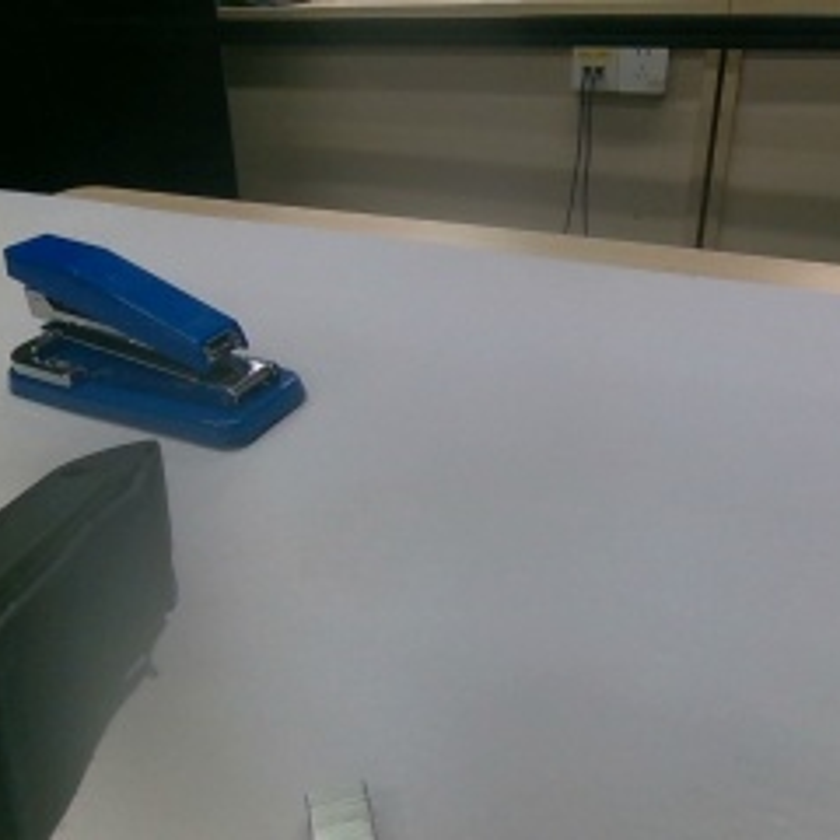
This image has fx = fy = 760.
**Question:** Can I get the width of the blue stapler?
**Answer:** 55 mm.

